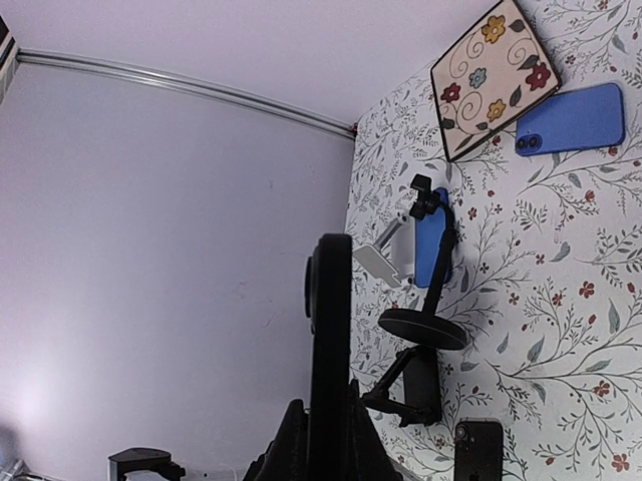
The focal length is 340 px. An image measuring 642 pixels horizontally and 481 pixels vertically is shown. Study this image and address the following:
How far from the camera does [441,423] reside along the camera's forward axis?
0.390 m

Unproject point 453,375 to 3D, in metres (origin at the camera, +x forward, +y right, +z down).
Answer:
(0.398, 0.171, 0.177)

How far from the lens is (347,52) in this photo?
600 millimetres

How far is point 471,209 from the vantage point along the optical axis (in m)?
0.431

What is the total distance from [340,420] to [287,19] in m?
0.637

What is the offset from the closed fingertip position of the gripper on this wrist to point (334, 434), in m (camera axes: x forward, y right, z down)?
(-0.025, 0.001, -0.008)

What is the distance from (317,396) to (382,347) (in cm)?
52.1

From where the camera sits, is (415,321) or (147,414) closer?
(415,321)

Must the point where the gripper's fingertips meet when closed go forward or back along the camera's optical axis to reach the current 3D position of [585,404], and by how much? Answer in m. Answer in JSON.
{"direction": "forward", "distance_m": 0.132}

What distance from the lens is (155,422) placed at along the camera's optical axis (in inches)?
25.38

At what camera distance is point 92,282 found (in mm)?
629

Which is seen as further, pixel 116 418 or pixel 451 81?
pixel 116 418

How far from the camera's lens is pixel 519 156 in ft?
1.200

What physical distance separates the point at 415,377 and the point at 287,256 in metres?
0.449

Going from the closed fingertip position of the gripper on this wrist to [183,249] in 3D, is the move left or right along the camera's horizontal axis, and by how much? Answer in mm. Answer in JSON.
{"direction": "left", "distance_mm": 311}

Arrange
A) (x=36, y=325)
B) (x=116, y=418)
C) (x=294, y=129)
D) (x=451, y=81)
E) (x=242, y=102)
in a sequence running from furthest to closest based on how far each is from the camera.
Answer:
1. (x=294, y=129)
2. (x=242, y=102)
3. (x=116, y=418)
4. (x=36, y=325)
5. (x=451, y=81)

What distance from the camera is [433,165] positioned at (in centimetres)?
52.7

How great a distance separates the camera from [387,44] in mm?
559

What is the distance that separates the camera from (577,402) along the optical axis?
0.768ft

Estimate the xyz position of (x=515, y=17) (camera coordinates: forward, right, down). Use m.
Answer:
(0.358, 0.271, -0.311)

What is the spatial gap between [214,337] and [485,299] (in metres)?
0.580

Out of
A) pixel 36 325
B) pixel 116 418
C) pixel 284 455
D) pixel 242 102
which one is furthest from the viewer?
pixel 242 102

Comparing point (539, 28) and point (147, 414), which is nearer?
point (539, 28)

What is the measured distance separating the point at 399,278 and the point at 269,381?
448 millimetres

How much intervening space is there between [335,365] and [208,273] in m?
0.714

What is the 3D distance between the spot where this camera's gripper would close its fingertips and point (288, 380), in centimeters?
75.1

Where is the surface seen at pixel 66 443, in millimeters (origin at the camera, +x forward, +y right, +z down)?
(546, -601, 482)
